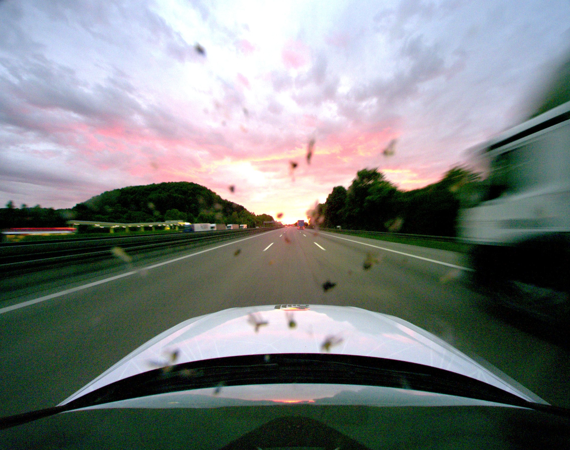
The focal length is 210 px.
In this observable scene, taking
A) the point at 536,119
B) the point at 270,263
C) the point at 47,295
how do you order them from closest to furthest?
1. the point at 536,119
2. the point at 47,295
3. the point at 270,263

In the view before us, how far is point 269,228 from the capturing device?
67.8 m

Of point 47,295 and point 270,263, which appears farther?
point 270,263

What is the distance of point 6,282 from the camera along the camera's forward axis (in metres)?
6.06

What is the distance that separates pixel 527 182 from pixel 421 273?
4.27m

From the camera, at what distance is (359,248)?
559 inches

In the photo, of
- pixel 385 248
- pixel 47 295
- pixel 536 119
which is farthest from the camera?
pixel 385 248

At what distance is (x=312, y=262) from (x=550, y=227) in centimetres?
671

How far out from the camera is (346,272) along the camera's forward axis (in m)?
7.12

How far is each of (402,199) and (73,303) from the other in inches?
1188

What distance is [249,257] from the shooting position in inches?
414

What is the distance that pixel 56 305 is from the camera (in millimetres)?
4296

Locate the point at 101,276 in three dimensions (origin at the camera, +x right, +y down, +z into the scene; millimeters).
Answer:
(-5962, 1654, 6772)

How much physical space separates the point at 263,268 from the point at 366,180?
123 ft

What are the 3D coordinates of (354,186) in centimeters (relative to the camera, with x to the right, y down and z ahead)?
(1310, -737, 4251)

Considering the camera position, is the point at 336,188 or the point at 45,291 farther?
the point at 336,188

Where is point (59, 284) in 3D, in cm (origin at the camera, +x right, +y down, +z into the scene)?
(-632, 166, 589)

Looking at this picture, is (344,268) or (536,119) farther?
(344,268)

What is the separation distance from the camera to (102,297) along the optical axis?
470cm

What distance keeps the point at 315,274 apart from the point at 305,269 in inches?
29.8

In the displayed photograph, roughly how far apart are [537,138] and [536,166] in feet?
1.23

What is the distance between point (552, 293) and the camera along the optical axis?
264cm

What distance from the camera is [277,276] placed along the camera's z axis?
658 centimetres
